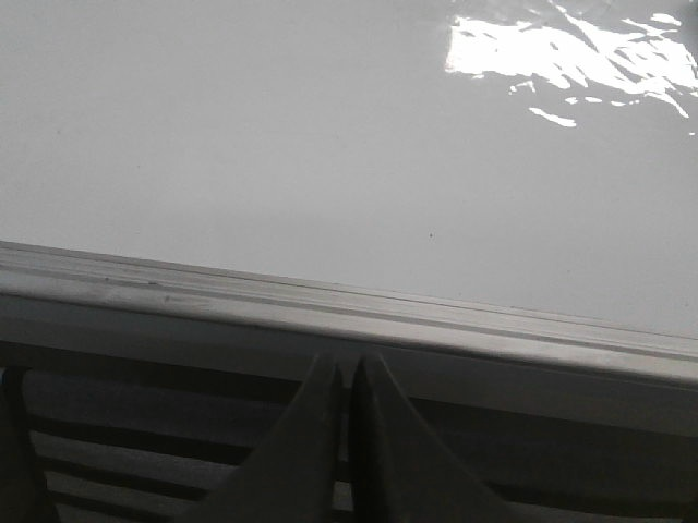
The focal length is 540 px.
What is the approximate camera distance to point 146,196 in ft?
0.666

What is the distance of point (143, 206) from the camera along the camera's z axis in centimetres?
20.2

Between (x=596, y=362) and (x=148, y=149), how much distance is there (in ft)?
0.577

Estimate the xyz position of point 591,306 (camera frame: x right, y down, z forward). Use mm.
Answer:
(88, 24, 197)

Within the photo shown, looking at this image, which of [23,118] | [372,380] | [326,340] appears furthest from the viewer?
[23,118]

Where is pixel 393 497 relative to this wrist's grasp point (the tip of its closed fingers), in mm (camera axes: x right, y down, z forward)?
(6, -2, -51)

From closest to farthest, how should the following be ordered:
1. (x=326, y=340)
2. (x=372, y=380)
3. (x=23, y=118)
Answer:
(x=372, y=380) < (x=326, y=340) < (x=23, y=118)

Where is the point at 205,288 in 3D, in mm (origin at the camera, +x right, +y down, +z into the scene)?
(-50, 17, 188)

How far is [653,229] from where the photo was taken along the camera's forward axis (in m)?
0.200

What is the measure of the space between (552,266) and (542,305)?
0.049 ft

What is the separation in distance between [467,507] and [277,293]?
0.139 metres

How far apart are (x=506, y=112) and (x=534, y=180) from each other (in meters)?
0.028

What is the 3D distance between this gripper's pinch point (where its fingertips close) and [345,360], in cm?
6.4

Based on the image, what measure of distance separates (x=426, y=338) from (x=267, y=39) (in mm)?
128

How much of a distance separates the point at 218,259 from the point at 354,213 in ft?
0.177

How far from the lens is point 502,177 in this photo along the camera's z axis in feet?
0.666

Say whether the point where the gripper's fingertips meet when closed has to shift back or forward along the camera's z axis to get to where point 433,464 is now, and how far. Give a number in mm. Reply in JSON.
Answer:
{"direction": "back", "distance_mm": 43}

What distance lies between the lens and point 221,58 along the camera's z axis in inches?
8.23

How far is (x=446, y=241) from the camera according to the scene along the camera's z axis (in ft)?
0.658

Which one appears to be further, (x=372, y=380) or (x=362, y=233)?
(x=362, y=233)

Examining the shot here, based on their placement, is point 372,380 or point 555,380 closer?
point 372,380

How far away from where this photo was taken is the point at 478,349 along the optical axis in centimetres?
18.1

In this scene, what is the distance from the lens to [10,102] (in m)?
0.207

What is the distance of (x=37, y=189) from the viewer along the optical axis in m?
0.203

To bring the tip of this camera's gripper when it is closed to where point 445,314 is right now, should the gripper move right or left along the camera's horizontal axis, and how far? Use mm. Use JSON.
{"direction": "right", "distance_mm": 35}

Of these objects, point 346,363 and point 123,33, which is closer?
point 346,363

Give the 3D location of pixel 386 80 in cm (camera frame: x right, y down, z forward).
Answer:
(1.4, -6.1, 20.7)
